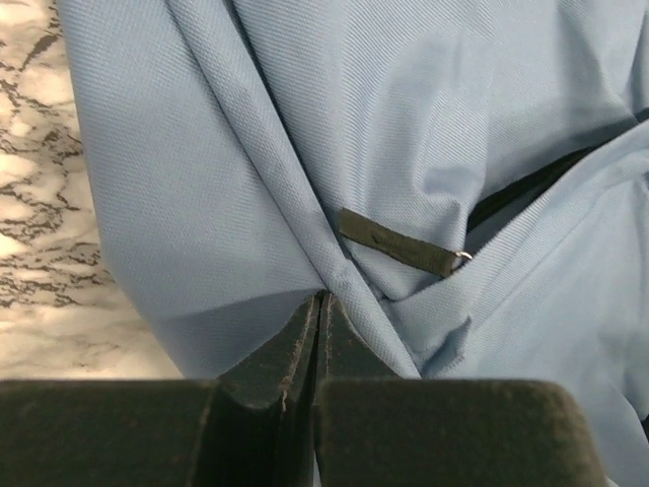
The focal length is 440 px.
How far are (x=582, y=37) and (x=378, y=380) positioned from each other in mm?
251

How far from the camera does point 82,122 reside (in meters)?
0.126

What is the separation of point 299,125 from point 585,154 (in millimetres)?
177

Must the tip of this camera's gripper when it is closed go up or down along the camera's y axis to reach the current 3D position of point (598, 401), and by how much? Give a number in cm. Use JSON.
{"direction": "down", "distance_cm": 8.1}

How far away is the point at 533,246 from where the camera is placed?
0.720 feet

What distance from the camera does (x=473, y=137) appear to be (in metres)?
0.180

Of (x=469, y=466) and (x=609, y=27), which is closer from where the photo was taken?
(x=469, y=466)

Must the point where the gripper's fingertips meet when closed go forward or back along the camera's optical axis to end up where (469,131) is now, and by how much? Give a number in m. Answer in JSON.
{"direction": "forward", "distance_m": 0.030}

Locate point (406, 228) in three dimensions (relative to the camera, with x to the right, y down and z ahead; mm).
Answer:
(31, -5, 163)

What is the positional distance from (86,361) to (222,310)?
0.056m

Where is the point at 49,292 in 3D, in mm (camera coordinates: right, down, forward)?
(-93, 17, 151)

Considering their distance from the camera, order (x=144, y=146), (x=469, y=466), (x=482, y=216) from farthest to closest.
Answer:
(x=482, y=216)
(x=144, y=146)
(x=469, y=466)

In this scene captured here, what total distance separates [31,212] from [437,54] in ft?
0.512

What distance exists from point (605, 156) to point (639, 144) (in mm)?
39

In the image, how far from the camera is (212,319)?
0.487 feet

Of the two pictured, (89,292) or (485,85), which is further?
(485,85)

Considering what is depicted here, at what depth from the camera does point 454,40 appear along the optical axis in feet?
0.579

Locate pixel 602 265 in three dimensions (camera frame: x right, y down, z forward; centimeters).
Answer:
(17.6, 1.4, 26.9)

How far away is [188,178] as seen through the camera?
138mm

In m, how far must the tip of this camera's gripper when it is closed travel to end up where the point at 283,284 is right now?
0.015

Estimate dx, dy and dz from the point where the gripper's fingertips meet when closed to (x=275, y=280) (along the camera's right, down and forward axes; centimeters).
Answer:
(-1.6, -0.8, 0.2)

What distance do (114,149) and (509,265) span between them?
176 mm

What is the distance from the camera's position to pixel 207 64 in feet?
0.438

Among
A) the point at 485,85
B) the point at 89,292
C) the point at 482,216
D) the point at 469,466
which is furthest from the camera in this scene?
the point at 482,216

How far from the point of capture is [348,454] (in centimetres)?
3.1

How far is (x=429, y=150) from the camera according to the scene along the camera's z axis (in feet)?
0.553
